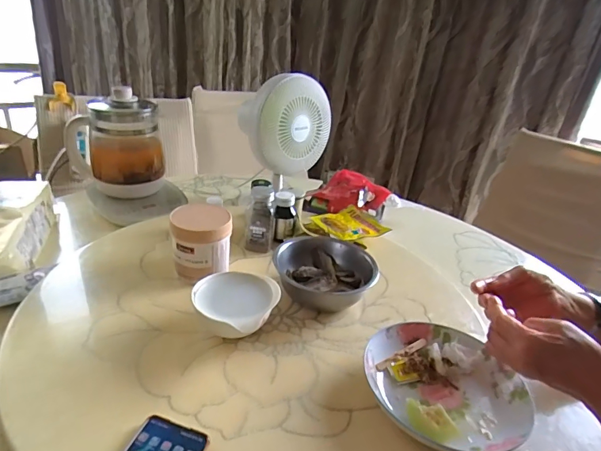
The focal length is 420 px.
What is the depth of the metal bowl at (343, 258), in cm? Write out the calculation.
Endpoints: (275, 269), (379, 269)
True size ≈ 17.3 cm
Size in pixels = 379 − 275 = 104 px
Distance = focal length × true size / size in pixels = 420 × 17.3 / 104 = 69.9 cm
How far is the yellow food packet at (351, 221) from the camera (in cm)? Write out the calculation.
Endpoints: (310, 218), (391, 229)
True size ≈ 16.9 cm
Size in pixels = √((391 − 310)² + (229 − 218)²) = 82 px
Distance = focal length × true size / size in pixels = 420 × 16.9 / 82 = 86.6 cm
